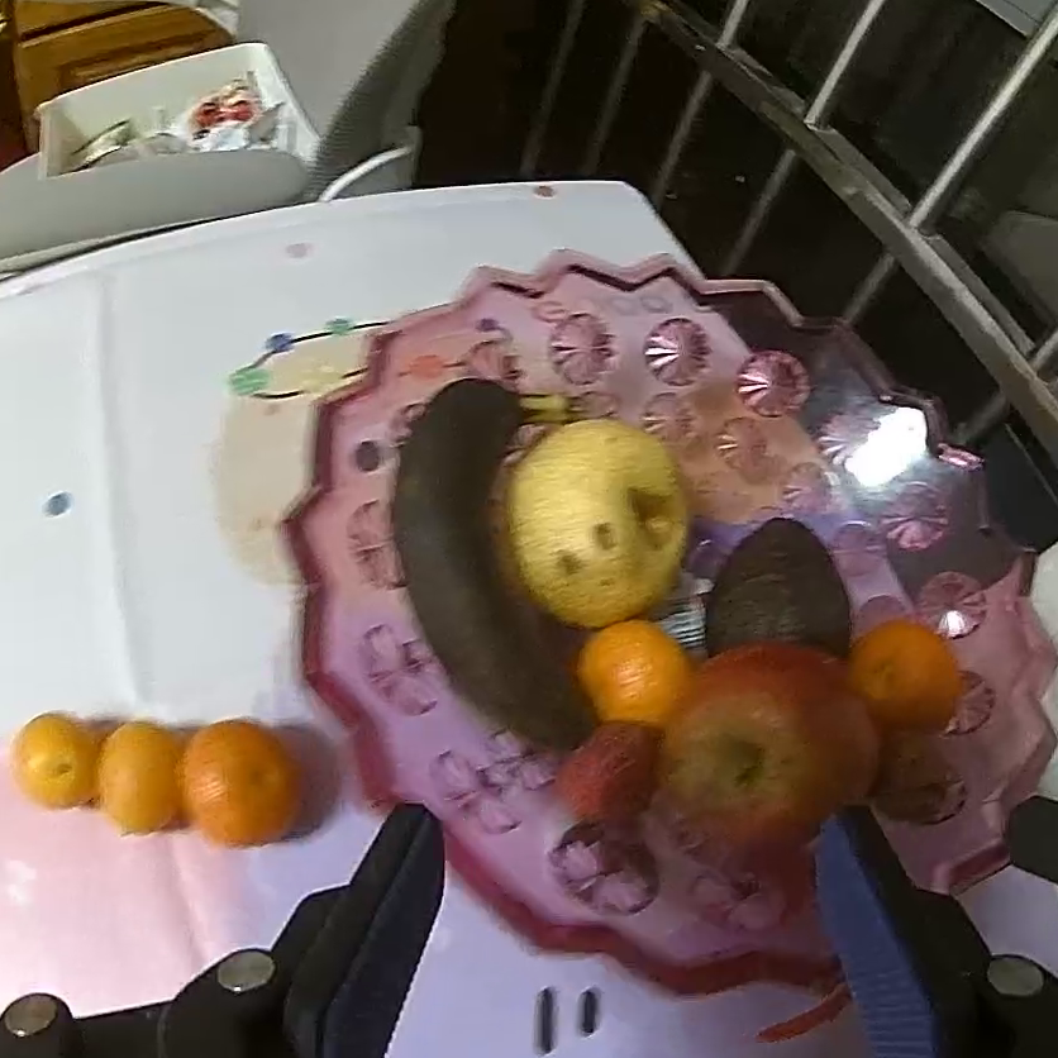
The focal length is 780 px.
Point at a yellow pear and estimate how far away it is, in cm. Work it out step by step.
Pixel: (601, 522)
Edge pixels: (596, 419), (601, 629)
Size in the image = √((601 - 596)² + (629 - 419)²) = 210 px
Actual size ≈ 7.0 cm
Depth = focal length · actual size / size in the image = 780 · 7.0 / 210 = 26.0 cm
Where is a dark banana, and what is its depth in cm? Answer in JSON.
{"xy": [462, 566], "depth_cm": 22.6}
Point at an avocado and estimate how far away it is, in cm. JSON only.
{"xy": [778, 591], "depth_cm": 26.4}
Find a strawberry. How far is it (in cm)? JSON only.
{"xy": [608, 775], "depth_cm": 22.5}
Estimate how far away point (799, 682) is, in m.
0.215
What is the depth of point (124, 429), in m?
0.274
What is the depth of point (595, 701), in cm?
25.4
